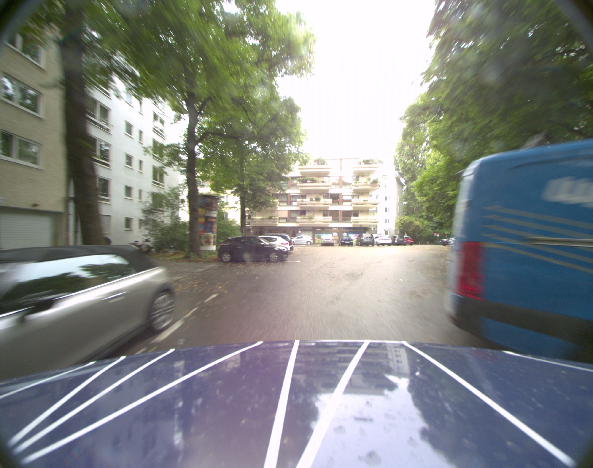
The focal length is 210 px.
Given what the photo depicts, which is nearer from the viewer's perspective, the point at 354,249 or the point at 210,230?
the point at 210,230

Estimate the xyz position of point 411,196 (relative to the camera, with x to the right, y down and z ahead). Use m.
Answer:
(26.73, -9.24, 48.74)

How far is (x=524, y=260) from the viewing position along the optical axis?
184cm

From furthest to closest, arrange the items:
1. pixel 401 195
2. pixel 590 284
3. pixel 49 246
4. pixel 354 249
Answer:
pixel 401 195 → pixel 354 249 → pixel 49 246 → pixel 590 284

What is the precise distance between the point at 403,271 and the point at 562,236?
7.55 metres

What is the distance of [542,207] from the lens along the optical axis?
1819 millimetres

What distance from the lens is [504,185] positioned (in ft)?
6.41

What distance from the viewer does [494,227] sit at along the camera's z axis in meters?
1.96

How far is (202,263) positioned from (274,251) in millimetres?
3920

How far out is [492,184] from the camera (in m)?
2.01

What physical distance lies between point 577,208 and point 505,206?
1.41 ft

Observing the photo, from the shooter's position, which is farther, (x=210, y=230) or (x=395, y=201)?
(x=395, y=201)

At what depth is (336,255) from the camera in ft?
50.4

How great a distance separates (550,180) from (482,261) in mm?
857

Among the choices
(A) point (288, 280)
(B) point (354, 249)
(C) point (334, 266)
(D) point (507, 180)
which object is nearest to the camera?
(D) point (507, 180)

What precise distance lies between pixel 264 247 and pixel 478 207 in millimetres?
10054

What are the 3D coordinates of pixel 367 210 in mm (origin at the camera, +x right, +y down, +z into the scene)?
(10986, -4049, 32991)

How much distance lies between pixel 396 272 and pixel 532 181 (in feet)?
24.2

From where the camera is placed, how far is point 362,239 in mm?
27033

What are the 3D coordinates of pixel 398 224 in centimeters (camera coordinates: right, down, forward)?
(2314, -266, 4759)

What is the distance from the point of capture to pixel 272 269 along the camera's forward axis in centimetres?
978

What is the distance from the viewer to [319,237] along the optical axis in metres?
34.0

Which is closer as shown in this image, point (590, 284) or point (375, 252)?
point (590, 284)
